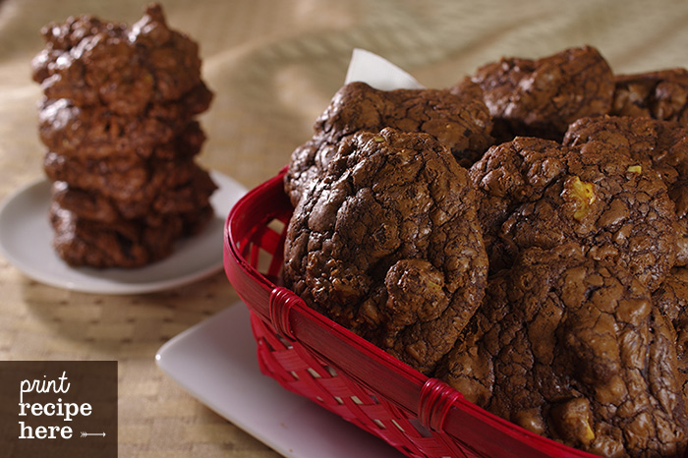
Q1. what is distance of the chocolate cookie seen at [391, 244] to the camera
A1. ~13.5 in

Q2. Range to point [362, 327]?
A2. ~13.8 in

Q3. How much distance separates the camera from point [568, 390]?
A3. ~12.8 in

Q4. Give an estimate of the distance between point [568, 390] and the chocolate cookie seen at [391, 244].
A4. ~2.8 in

Q5. Quick one: depth of point [541, 231]?
A5. ~13.6 in

Q6. From the camera, how far is point [673, 161]?
A6. ~14.7 in

